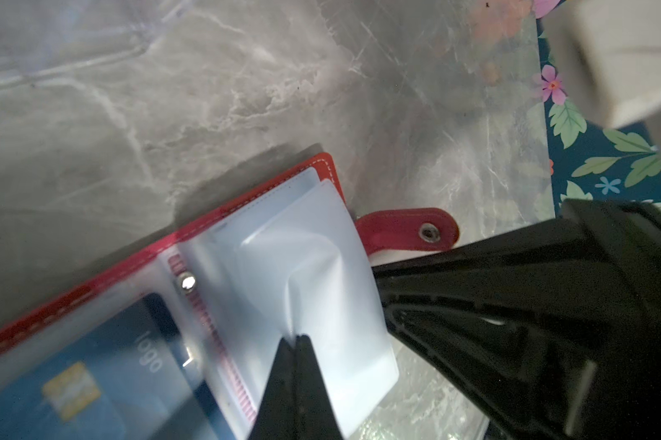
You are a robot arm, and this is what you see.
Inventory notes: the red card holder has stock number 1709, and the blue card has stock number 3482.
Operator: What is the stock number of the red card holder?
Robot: 1709
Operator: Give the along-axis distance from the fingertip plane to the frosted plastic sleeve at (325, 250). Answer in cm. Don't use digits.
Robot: Three centimetres
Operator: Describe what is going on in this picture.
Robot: A black gripper is over an open red card holder with clear plastic sleeves, lying on a grey marbled surface. A blue card with a gold chip is in the holder, and a dark floral pattern shows at the upper right.
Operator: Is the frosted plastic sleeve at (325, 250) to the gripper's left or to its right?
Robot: Right
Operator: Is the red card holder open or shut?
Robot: The red card holder is open, with its clear sleeves showing.
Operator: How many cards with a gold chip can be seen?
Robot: One
